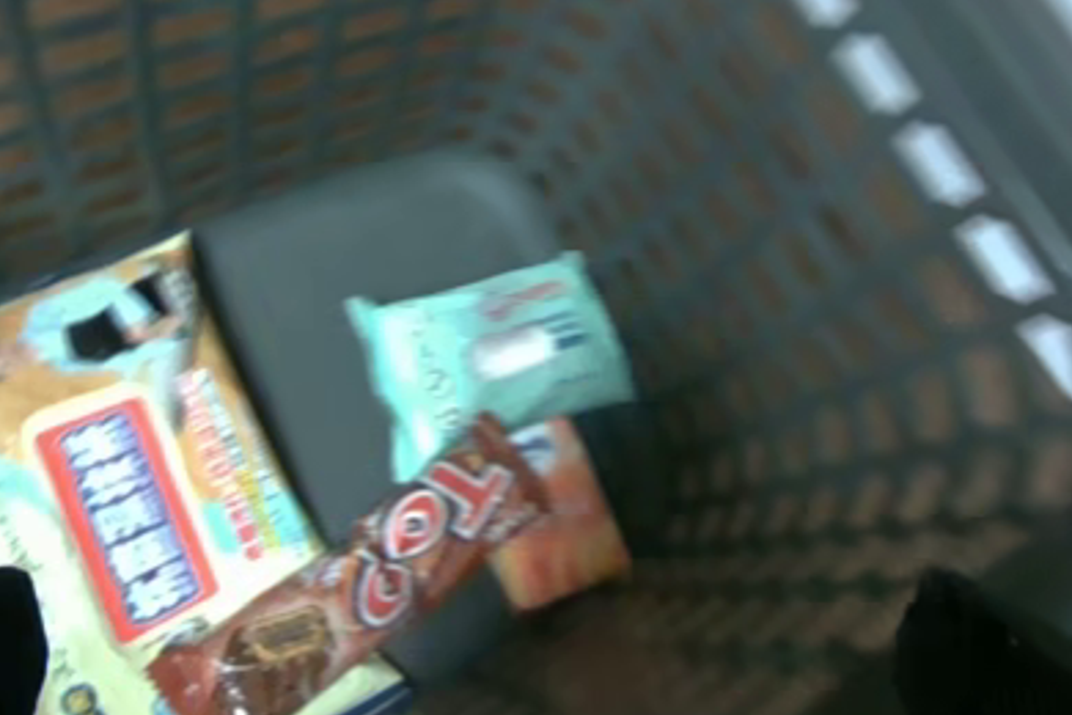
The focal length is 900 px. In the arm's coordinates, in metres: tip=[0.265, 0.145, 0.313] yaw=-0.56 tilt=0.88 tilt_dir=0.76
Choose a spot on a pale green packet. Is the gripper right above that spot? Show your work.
Pale green packet: at (501, 347)
Where the gripper would land: (252, 656)
Gap right in the picture ≈ 0.100 m
Gap up in the picture ≈ 0.134 m
Picture right, in the arm's axes = (cos(yaw), sin(yaw)) = (cos(-0.56), sin(-0.56)) = (0.847, -0.531)
Picture up, in the arm's axes = (-sin(yaw), cos(yaw)) = (0.531, 0.847)
Move = gap right * picture right + gap up * picture up = 0.100 * (0.847, -0.531) + 0.134 * (0.531, 0.847) = (0.156, 0.060) m
Goal = tip + move = (0.265, 0.145) + (0.156, 0.060) = (0.421, 0.205) m
Distance to move = sqrt(0.156^2 + 0.060^2) = 0.167 m
Lined up (within 0.02 m)? 0.167 >= 0.02, so no
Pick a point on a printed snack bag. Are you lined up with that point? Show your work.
Printed snack bag: at (75, 416)
Where the gripper would land: (252, 656)
Gap right in the picture ≈ -0.074 m
Gap up in the picture ≈ 0.084 m
Picture right, in the arm's axes = (cos(yaw), sin(yaw)) = (cos(-0.56), sin(-0.56)) = (0.847, -0.531)
Picture up, in the arm's axes = (-sin(yaw), cos(yaw)) = (0.531, 0.847)
Move = gap right * picture right + gap up * picture up = -0.074 * (0.847, -0.531) + 0.084 * (0.531, 0.847) = (-0.018, 0.110) m
Goal = tip + move = (0.265, 0.145) + (-0.018, 0.110) = (0.247, 0.255) m
Distance to move = sqrt((-0.018)^2 + 0.110^2) = 0.111 m
Lined up (within 0.02 m)? 0.111 >= 0.02, so no
